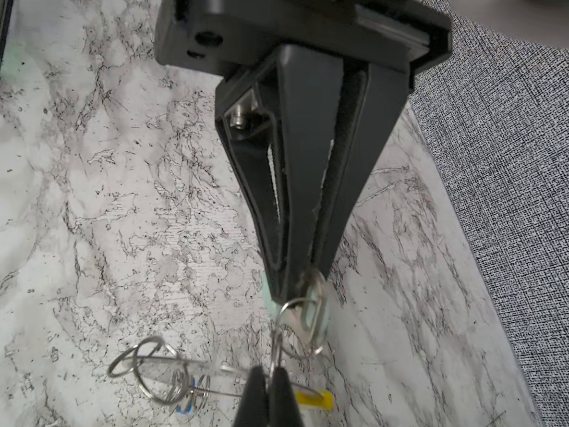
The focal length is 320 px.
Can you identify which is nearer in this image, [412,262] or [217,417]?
[217,417]

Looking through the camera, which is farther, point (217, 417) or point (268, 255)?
point (217, 417)

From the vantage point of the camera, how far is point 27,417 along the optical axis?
0.246 meters

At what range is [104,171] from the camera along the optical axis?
1.133 feet

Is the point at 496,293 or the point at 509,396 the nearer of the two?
the point at 509,396

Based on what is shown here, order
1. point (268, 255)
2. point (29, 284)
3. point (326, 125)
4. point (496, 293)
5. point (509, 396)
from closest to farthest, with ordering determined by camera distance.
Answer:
point (326, 125) < point (268, 255) < point (29, 284) < point (509, 396) < point (496, 293)

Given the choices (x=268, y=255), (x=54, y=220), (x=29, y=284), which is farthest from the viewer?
(x=54, y=220)

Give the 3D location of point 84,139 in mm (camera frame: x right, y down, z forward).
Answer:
(-223, -78, 348)

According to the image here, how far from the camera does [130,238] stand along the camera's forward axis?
33.2 cm

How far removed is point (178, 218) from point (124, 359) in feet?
0.463

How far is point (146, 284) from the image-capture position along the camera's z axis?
0.323 m

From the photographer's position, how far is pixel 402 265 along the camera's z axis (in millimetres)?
507

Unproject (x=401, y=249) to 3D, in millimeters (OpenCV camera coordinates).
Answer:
(183, 51, 521)

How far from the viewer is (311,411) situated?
13.94 inches

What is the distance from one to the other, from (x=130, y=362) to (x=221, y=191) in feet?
0.656

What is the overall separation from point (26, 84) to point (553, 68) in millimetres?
758

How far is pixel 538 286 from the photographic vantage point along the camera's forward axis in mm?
559

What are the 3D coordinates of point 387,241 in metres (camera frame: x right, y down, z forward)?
(0.160, 0.040, 0.513)

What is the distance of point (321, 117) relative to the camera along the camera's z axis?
9.8 centimetres

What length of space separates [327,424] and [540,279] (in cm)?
44.2

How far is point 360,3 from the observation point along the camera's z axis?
10.0cm

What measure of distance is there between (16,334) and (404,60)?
335mm

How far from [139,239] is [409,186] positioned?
470mm
